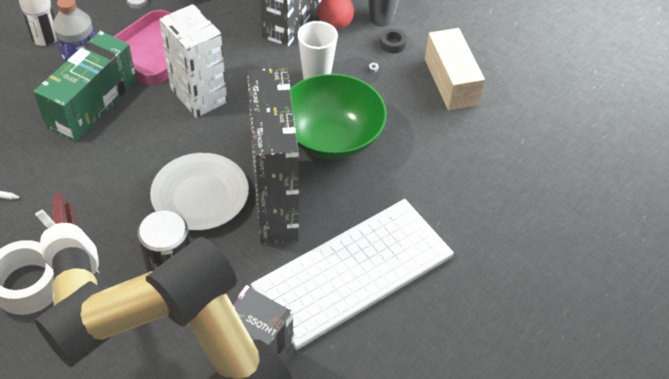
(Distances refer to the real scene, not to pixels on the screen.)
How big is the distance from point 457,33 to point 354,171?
348 mm

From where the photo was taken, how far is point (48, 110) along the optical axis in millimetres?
1514

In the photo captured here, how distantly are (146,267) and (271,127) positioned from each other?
0.296m

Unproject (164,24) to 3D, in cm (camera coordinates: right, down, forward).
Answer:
(-28.7, -27.9, 149.2)

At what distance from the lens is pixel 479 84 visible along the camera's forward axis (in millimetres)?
1588

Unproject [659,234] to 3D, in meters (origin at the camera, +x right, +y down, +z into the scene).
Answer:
(0.539, 0.075, 1.467)

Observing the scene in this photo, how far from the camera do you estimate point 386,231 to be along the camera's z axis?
56.39 inches

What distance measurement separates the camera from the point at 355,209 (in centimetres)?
147.9

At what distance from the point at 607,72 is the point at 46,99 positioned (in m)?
1.035

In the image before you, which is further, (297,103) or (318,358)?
(297,103)

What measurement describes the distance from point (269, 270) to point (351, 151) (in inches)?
9.61

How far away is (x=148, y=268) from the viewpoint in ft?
4.418

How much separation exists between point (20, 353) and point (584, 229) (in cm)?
91.1

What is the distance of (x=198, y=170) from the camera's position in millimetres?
1509

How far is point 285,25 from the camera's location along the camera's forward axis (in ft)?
5.493

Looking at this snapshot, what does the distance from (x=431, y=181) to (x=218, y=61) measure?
16.58 inches

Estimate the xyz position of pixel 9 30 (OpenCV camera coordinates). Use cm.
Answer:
(-63.2, -30.9, 171.6)

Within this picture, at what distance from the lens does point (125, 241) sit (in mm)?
1425

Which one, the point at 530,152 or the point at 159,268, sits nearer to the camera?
the point at 159,268

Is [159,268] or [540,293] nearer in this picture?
[159,268]

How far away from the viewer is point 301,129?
5.150 ft

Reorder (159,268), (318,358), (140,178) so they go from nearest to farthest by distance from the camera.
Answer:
(159,268) → (318,358) → (140,178)

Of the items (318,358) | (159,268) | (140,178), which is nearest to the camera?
(159,268)
